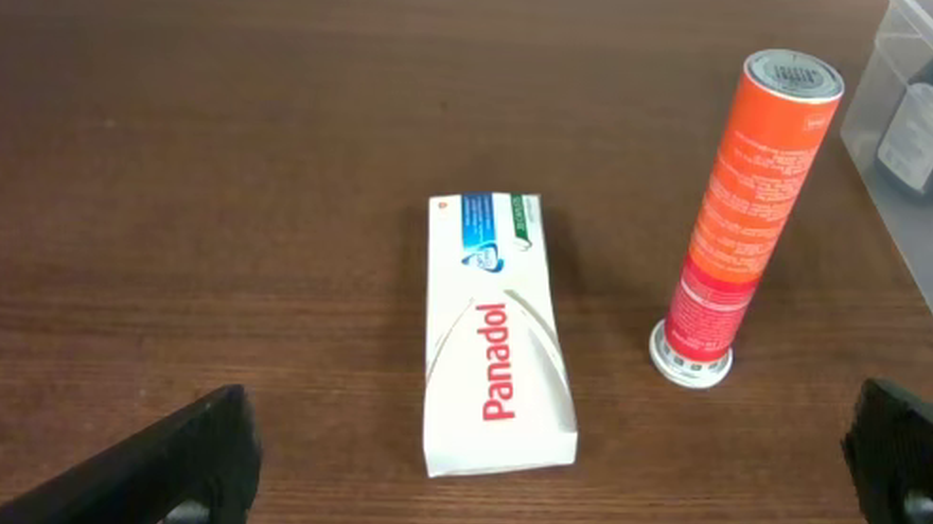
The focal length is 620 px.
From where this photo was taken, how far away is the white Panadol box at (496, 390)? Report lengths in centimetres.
Around 21.1 cm.
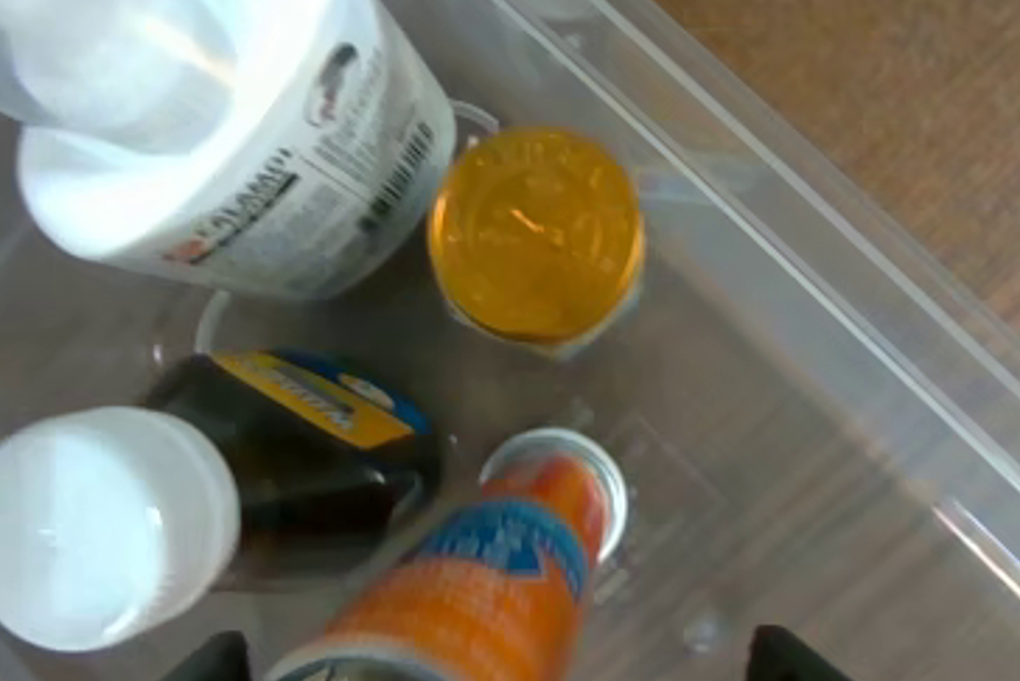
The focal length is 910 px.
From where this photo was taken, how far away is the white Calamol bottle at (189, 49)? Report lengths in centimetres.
Around 12.0 cm.
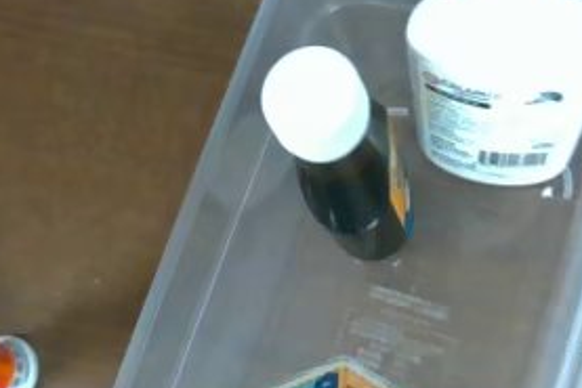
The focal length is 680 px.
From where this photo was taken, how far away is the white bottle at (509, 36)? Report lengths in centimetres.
Around 19.9 cm.
